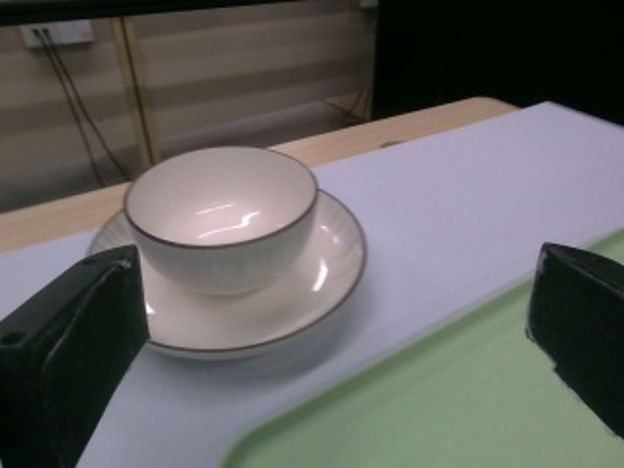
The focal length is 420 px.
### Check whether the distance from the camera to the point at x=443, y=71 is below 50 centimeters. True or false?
False

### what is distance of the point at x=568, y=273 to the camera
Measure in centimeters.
8.1 centimeters

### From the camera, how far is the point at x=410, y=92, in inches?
51.9 inches

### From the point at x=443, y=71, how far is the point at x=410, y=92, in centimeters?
14.2 centimeters

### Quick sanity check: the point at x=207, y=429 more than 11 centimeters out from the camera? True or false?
True

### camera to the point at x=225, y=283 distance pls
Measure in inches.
8.9 inches

